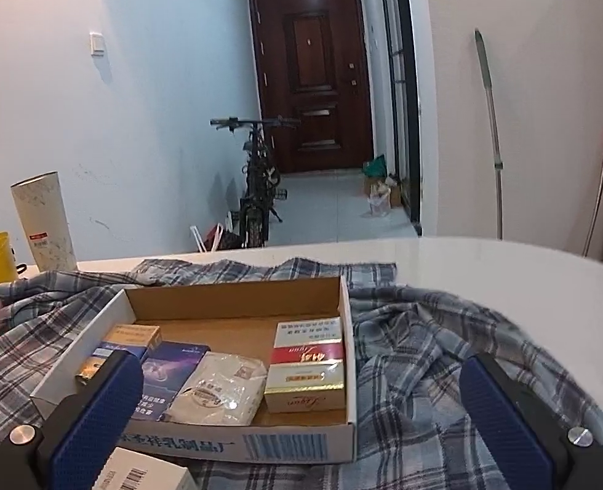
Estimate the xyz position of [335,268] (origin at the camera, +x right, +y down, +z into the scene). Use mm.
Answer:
(43, 29, 475)

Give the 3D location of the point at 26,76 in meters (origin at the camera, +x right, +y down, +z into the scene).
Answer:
(-0.801, -0.494, 0.804)

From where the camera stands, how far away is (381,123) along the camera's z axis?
137.85 inches

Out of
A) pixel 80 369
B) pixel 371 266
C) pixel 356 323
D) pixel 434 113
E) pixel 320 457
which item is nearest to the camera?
pixel 320 457

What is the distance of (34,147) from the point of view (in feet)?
2.891

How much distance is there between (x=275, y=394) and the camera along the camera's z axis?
0.246m

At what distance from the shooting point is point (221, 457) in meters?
0.210

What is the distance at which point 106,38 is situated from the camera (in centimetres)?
118.3

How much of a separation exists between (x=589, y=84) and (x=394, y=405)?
175.6cm

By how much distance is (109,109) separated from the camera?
126.8cm

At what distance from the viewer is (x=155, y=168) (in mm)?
1686

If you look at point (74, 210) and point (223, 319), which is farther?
point (74, 210)

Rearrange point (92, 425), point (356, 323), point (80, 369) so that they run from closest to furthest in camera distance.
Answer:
1. point (92, 425)
2. point (80, 369)
3. point (356, 323)

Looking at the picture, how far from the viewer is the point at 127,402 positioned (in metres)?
0.092

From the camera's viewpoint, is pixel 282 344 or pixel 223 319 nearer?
pixel 282 344

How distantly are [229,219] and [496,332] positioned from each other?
227.7cm

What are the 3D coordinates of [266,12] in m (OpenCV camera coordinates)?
(-0.379, -2.525, 3.548)

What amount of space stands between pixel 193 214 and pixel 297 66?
248.7cm

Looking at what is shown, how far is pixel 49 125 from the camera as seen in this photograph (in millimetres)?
938

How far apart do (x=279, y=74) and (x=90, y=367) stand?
13.319 feet

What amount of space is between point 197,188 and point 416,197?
149.5 cm

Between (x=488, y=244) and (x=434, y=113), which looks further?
(x=434, y=113)

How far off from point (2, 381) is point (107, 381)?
1.128ft
